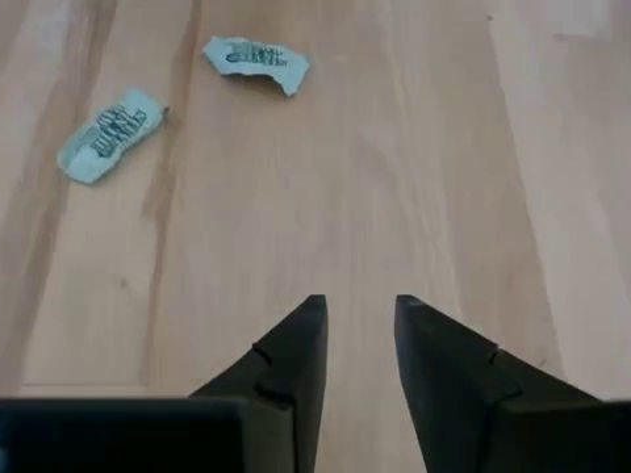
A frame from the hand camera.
- How should I move — left/right, up/down — so the gripper aims at the pale green Stevia sachet at x=88, y=157? Roughly is fine.
- Left 0.12 meters, up 0.02 meters
- Is the pale green Stevia sachet at x=88, y=157 still farther away than 0.055 meters along the line the tool tip is pointing? Return a boolean.
- True
